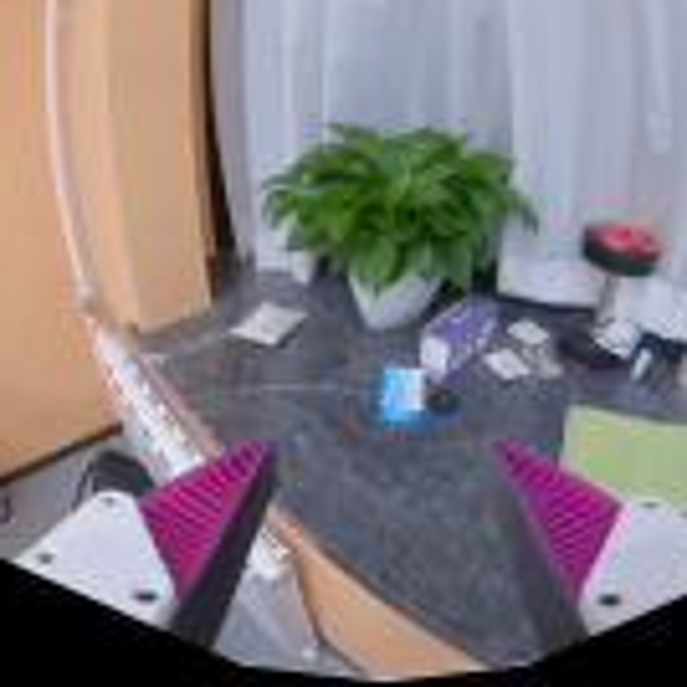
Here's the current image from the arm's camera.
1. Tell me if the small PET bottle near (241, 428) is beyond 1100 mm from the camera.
No small PET bottle in view, so I can't say.
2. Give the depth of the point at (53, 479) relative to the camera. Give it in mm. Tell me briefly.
1532 mm from the camera.
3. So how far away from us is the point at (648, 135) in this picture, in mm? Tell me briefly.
It's about 571 mm away.
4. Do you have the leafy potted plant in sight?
yes
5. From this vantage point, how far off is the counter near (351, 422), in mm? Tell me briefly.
It's roughly 725 mm from the lens.
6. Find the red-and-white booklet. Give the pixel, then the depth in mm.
No red-and-white booklet in view, so I can't say.
